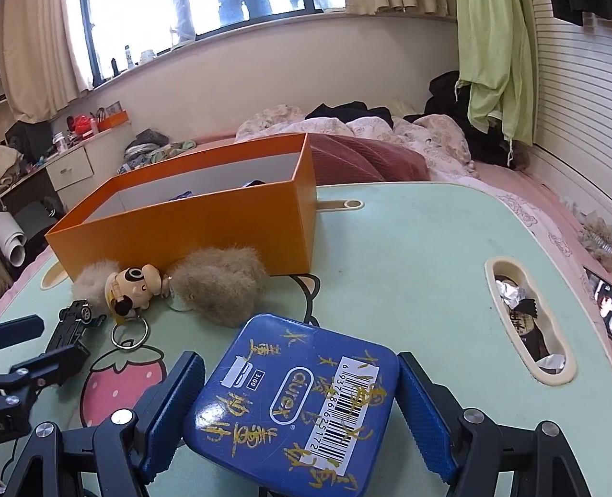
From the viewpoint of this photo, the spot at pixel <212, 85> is 129 cm away.
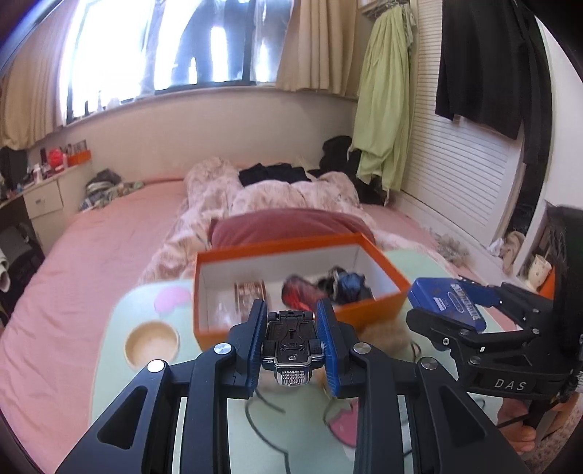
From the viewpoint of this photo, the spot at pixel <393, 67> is 74 cm away.
